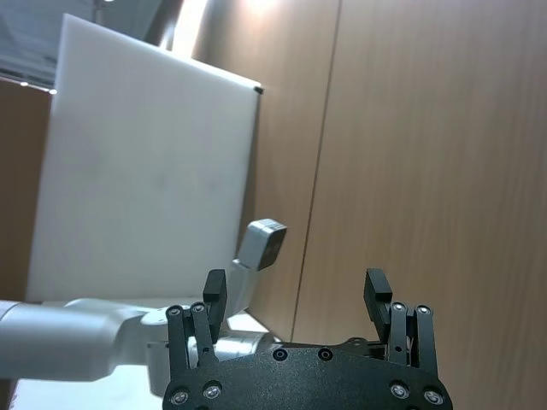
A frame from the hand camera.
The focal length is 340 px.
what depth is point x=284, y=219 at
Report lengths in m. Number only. 0.873
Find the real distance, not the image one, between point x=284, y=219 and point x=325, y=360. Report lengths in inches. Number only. 29.9
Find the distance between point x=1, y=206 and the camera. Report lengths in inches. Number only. 30.2
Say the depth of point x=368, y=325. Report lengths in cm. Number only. 58.7
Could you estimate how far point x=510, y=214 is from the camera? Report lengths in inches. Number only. 16.1
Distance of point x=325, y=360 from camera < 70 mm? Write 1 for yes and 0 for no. 0
